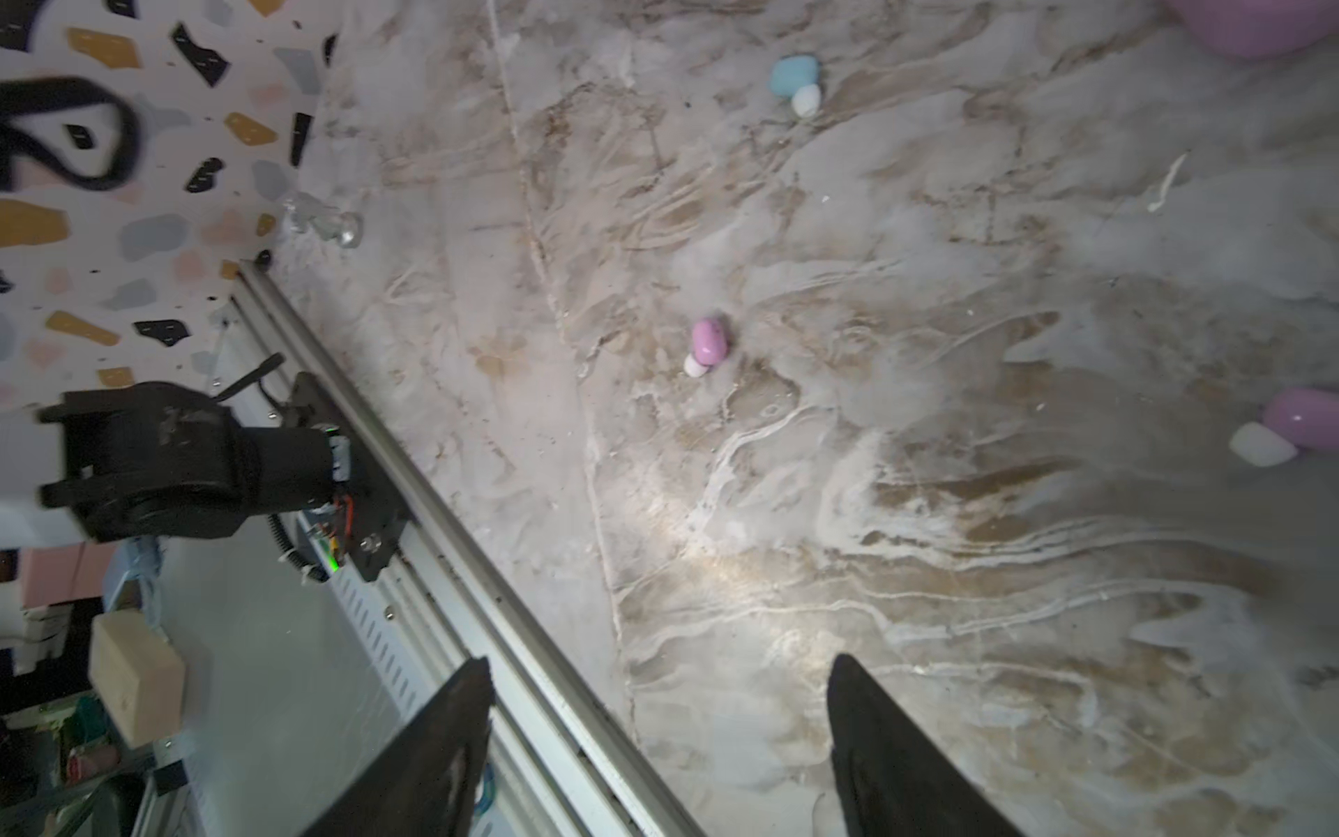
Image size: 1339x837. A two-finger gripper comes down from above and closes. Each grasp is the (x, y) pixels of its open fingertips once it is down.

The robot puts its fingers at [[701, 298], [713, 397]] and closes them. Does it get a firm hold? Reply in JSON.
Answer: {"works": true}

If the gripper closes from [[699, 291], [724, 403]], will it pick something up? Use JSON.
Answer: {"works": true}

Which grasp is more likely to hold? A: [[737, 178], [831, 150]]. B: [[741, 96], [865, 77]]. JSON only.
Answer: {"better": "B", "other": "misses"}

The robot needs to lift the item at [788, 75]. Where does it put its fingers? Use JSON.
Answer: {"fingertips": [[731, 107], [876, 71]]}

